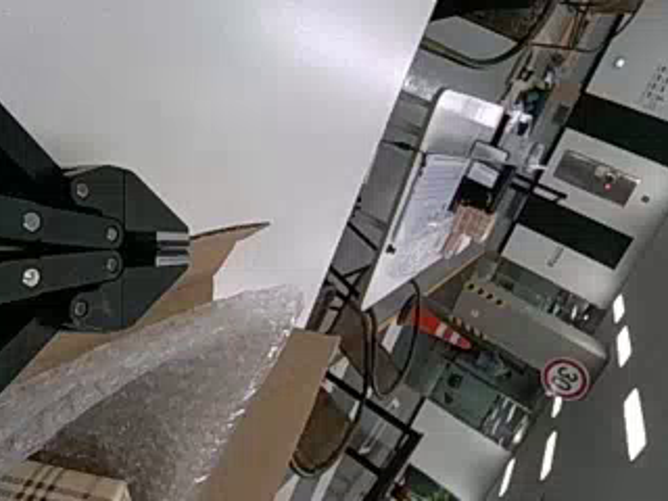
As for the spot at x=441, y=126 and the spot at x=623, y=420, the farther away is the spot at x=623, y=420.
The z-distance from the camera to the spot at x=299, y=186 is 1.5 feet.
Measured from the camera, the spot at x=362, y=168 is 1.8 feet away.
As the crow flies, the spot at x=629, y=339 to the spot at x=623, y=420 is 6.2 feet.
